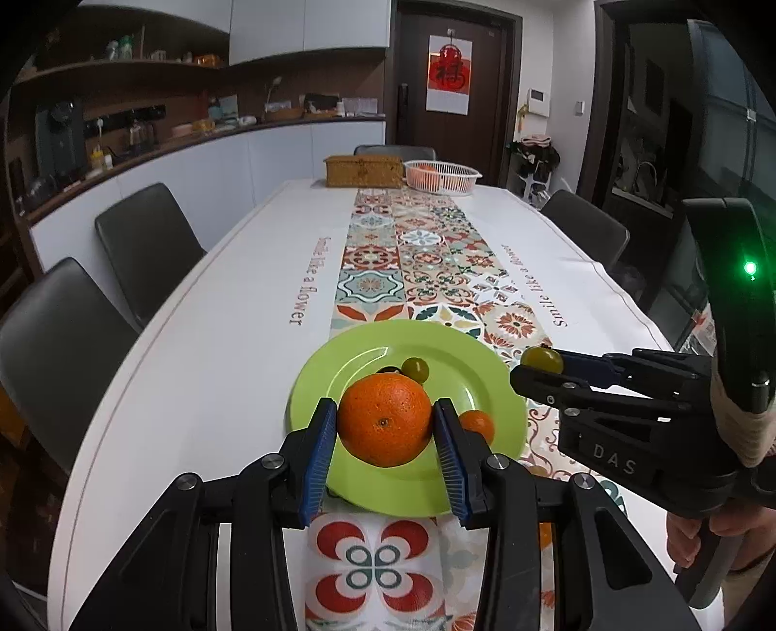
Measured from the camera, the orange fruit at (x=383, y=415) is 106 millimeters away.
The distance between the lens and the wicker box at (x=359, y=172) is 870 millimeters.
In reality, the orange fruit at (x=383, y=415) is 36 millimeters wide.
